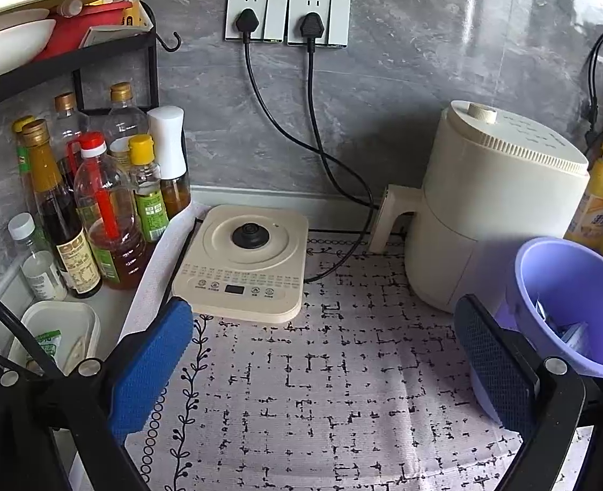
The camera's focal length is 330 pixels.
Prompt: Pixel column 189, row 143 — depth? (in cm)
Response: About 50.8cm

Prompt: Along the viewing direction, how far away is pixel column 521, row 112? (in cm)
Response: About 44.7cm

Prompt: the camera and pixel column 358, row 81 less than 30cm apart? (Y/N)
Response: N

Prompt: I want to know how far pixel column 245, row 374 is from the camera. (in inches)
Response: About 13.9in

